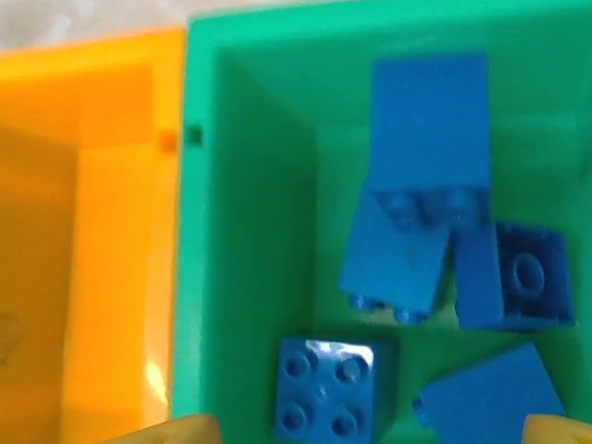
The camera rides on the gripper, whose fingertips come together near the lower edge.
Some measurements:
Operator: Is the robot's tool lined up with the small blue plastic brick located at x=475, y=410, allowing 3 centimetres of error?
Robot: Nope
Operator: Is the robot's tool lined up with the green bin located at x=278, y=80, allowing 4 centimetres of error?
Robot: Nope
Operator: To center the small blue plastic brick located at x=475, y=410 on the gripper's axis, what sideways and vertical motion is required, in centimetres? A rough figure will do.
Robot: 3 to the right / 4 down
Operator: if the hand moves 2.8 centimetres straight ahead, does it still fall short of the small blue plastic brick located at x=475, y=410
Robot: Yep
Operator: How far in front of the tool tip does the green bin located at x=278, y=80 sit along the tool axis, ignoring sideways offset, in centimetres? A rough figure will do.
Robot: 10
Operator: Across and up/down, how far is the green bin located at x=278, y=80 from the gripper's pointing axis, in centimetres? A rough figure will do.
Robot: 3 to the left / 4 up
